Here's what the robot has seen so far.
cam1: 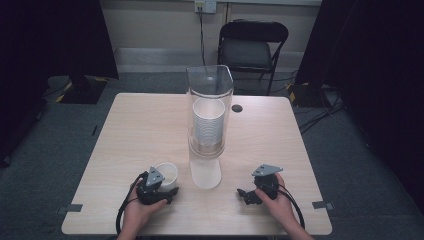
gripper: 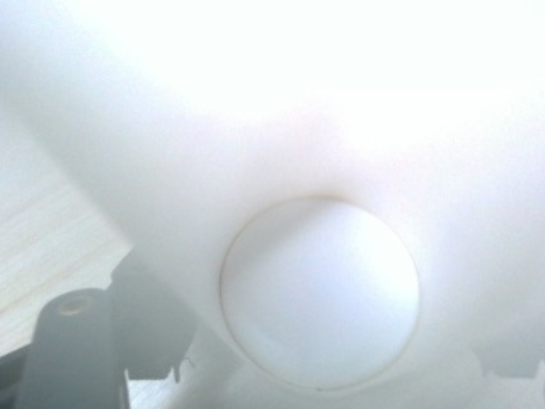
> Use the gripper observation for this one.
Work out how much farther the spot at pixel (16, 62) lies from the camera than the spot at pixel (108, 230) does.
3.8 cm.
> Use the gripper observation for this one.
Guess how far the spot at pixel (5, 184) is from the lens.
12.8 cm.
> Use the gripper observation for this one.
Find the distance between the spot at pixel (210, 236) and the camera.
9.3 cm.
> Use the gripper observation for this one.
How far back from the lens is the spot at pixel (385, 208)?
9.7 cm.
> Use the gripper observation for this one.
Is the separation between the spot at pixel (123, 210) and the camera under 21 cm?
Yes.
